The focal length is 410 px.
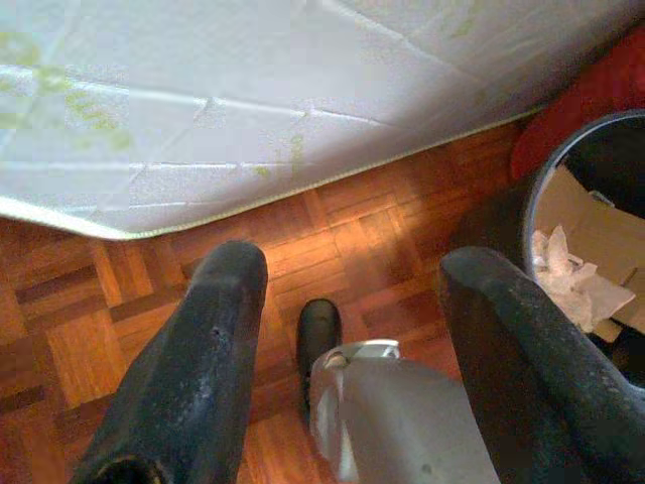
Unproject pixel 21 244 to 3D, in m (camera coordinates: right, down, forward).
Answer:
(-0.471, 0.006, 0.632)

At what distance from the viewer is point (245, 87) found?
25.8cm

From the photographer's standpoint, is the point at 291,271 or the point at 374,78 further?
the point at 291,271

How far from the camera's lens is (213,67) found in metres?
0.228

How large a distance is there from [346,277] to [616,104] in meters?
0.414

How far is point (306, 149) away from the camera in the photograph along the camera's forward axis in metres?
0.411

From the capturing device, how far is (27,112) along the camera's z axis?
0.217 metres

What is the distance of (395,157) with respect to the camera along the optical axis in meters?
0.556

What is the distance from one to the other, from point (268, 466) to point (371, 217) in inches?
16.39

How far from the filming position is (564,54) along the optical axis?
0.396 metres

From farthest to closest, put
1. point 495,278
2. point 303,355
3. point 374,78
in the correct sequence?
point 303,355 → point 374,78 → point 495,278

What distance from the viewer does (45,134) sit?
23.9 cm

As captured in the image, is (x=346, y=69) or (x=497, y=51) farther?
(x=497, y=51)

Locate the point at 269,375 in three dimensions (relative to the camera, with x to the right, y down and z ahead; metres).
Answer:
(-0.088, 0.209, 0.637)

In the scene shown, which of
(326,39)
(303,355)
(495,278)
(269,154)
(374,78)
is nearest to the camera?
(495,278)

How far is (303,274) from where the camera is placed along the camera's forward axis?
26.00 inches

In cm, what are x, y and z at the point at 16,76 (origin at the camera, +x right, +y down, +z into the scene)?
(-14.4, -7.7, 19.1)

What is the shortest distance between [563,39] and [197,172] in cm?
34.7

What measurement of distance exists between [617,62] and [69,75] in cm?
50.1

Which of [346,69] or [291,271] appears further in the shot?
[291,271]

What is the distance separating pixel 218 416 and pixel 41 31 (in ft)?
0.625

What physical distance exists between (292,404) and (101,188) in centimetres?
44.3

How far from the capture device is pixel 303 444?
2.053ft
